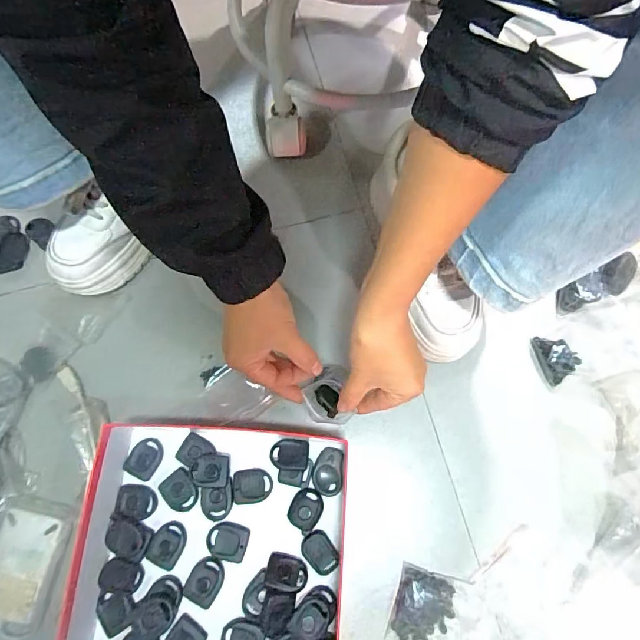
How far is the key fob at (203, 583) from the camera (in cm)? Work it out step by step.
Edge pixels: (217, 559), (193, 603)
Real span: about 4.6 cm
Span in the image = sqrt((217 - 193)^2 + (603 - 559)^2) = 50 px
Focal length: about 420 px
Depth = focal length * real span / span in the image = 420 * 4.6 / 50 = 38.6 cm
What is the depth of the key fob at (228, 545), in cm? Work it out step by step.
Edge pixels: (206, 536), (246, 547)
Real span: about 4.0 cm
Span in the image = sqrt((246 - 206)^2 + (547 - 536)^2) = 41 px
Depth = focal length * real span / span in the image = 420 * 4.0 / 41 = 41.0 cm
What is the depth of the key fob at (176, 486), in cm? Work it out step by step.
Edge pixels: (167, 476), (193, 507)
Real span: about 3.9 cm
Span in the image = sqrt((193 - 167)^2 + (507 - 476)^2) = 40 px
Depth = focal length * real span / span in the image = 420 * 3.9 / 40 = 41.0 cm
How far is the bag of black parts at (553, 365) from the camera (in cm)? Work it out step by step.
Edge pixels: (534, 337), (567, 377)
Real span: about 5.6 cm
Span in the image = sqrt((567 - 534)^2 + (377 - 337)^2) = 52 px
Depth = focal length * real span / span in the image = 420 * 5.6 / 52 = 45.2 cm
